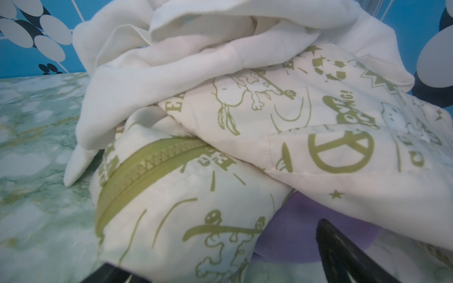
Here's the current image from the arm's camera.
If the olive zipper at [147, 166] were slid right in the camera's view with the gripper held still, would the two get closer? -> yes
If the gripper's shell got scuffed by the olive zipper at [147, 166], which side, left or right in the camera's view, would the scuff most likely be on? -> left
